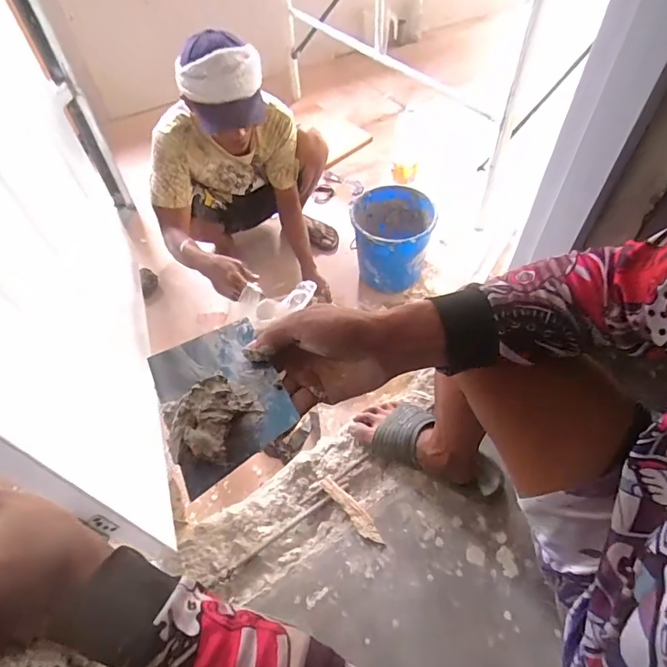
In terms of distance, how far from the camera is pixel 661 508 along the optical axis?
32.0 cm

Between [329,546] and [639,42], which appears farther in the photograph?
[329,546]

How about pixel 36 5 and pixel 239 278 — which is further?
pixel 36 5

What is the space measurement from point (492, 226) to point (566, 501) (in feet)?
4.535

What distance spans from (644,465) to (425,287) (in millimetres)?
1204

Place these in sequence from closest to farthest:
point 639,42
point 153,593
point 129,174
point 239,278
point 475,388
point 153,593, point 475,388, point 639,42, point 239,278, point 129,174

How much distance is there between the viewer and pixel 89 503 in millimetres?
530

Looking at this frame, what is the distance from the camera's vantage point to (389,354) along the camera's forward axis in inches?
14.92

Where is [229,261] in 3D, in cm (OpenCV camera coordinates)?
(-22.9, -15.9, 100.7)

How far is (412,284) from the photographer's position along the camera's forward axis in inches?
57.28

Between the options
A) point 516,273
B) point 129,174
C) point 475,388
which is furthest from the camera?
point 129,174

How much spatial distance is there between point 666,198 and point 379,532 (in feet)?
2.236

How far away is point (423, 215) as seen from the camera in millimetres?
1462

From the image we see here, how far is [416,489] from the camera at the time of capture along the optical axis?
83.8cm

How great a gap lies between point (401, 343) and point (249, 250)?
1.368m

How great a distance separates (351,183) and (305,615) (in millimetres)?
1532

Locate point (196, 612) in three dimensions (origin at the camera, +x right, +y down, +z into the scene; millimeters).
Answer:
(-87, 179, 292)

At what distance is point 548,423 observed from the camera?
1.620 ft

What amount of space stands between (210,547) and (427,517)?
387mm

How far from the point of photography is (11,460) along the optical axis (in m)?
0.420

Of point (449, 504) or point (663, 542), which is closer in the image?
point (663, 542)

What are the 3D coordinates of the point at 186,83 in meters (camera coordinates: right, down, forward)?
(-0.312, -0.528, 0.965)

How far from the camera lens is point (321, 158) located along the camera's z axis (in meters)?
1.362
